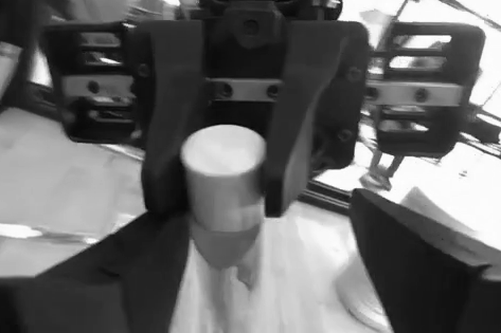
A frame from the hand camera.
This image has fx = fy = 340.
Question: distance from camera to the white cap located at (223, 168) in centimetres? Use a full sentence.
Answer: The white cap located at (223, 168) is at a depth of 8.1 cm.

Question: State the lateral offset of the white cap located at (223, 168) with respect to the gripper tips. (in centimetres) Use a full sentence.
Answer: In the left-right direction, the white cap located at (223, 168) is displaced from the claw by 1.6 cm left.

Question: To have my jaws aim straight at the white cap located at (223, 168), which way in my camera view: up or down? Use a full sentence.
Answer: In the camera picture, the jaws need to travel toward the white cap located at (223, 168) by going up.

